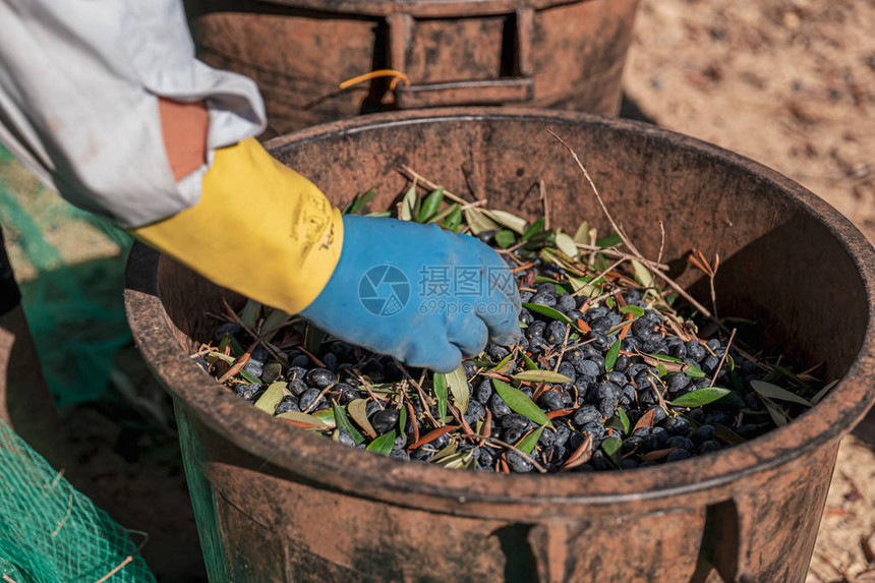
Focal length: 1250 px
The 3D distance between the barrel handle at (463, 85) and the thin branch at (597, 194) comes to 0.24 m.
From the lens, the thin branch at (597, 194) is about 1.09 m away.
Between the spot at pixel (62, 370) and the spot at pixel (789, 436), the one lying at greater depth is the spot at pixel (62, 370).
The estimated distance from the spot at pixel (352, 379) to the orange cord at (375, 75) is 0.38 m.
